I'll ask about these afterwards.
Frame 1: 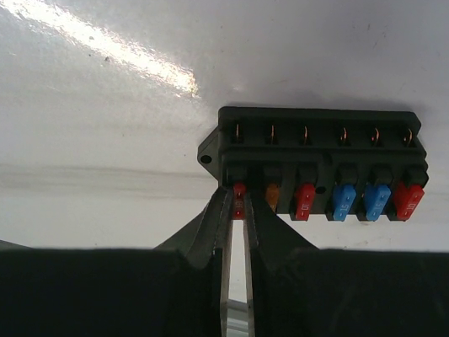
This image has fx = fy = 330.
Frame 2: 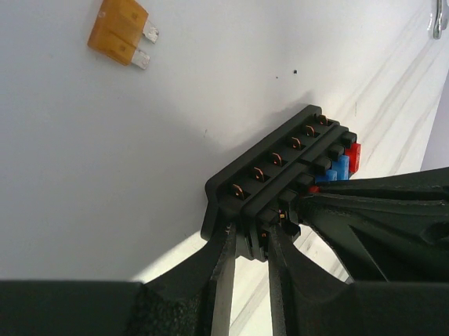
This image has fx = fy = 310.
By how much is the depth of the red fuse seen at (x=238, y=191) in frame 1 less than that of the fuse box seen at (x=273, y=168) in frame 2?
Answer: 2.2 cm
